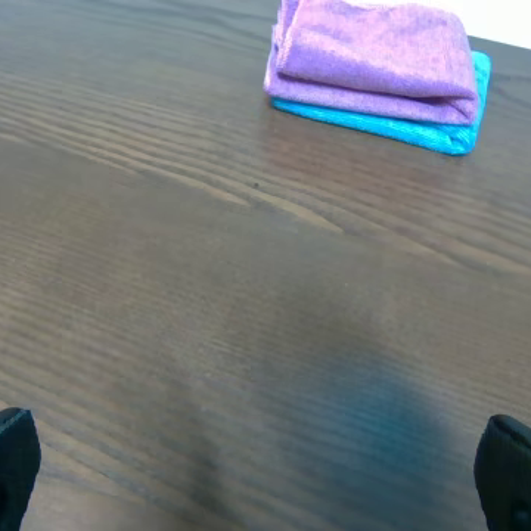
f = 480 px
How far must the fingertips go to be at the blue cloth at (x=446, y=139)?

0.321 m

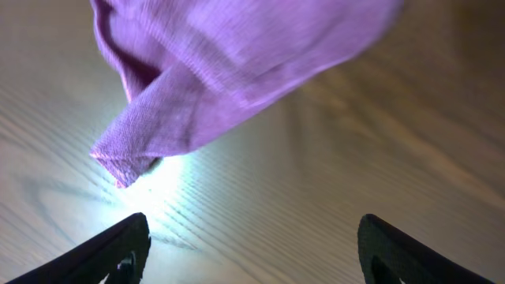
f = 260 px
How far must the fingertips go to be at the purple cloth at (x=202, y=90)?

0.143 m

